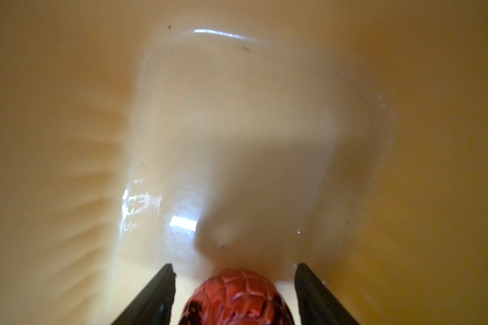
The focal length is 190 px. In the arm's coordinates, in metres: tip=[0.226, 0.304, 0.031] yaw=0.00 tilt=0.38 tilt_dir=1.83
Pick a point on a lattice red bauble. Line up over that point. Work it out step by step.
Lattice red bauble: at (234, 303)
Going straight down, the gripper lands at: (235, 275)
Error right in the image ≈ 0.000 m
Error up in the image ≈ -0.006 m
Image right, in the arm's axes = (cos(yaw), sin(yaw)) = (cos(0.00), sin(0.00)) = (1.000, 0.000)
Image up, in the arm's axes = (-sin(yaw), cos(yaw)) = (0.000, 1.000)
Move = error right × image right + error up × image up = 0.000 × (1.000, 0.000) + (-0.006) × (0.000, 1.000) = (0.000, -0.006) m
New position = tip + move = (0.226, 0.304) + (0.000, -0.006) = (0.226, 0.298) m
Distance to move = √(0.000² + (-0.006)²) = 0.006 m
Lined up before the move (within 0.02 m)? 0.006 < 0.02, so yes
